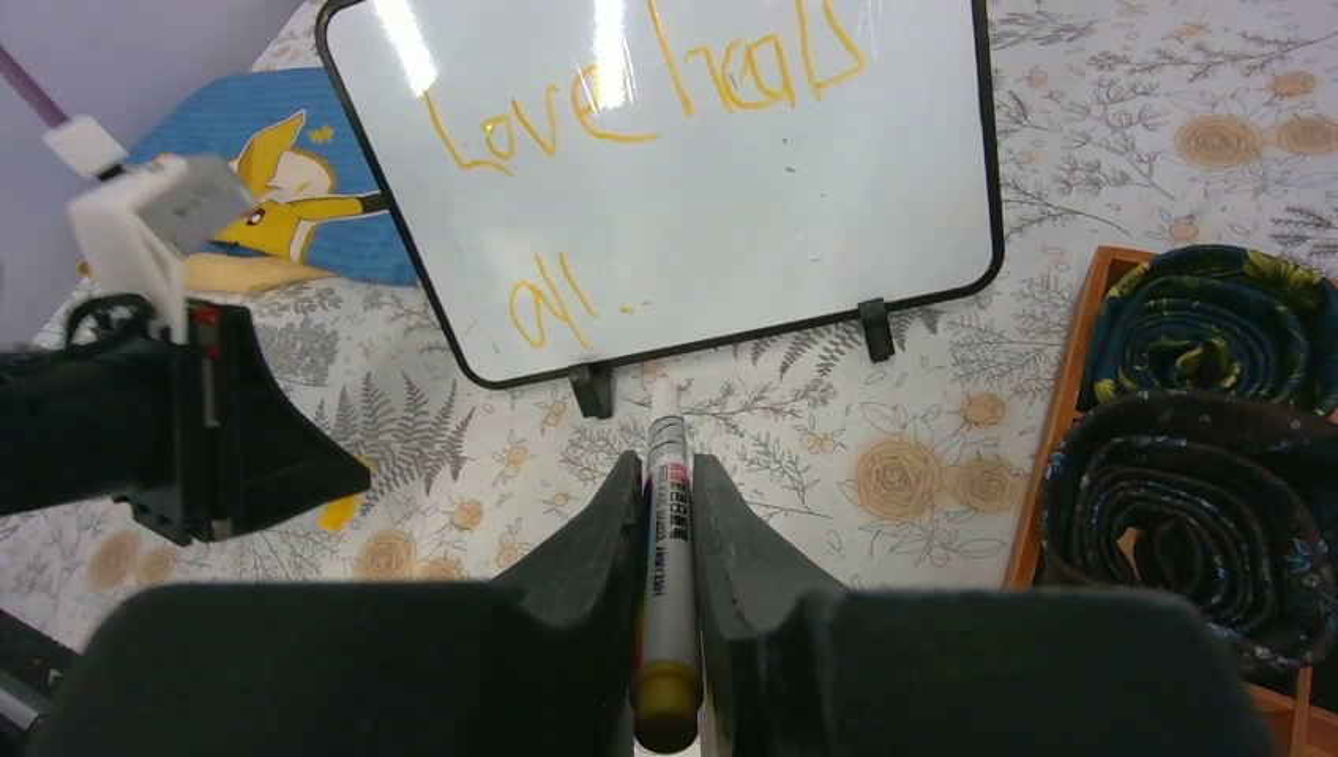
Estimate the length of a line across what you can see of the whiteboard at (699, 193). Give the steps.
True size ≈ 30.4 cm
Edges: (387, 193), (996, 193)
Size in pixels = 996 − 387 = 609 px
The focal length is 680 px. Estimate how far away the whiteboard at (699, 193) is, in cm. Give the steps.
Distance = focal length × true size ÷ size in pixels = 680 × 30.4 ÷ 609 = 33.9 cm
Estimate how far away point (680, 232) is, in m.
0.34
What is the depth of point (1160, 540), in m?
0.27
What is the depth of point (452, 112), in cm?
33.2
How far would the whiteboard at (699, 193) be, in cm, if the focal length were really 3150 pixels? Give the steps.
Distance = focal length × true size ÷ size in pixels = 3150 × 30.4 ÷ 609 = 157.2 cm
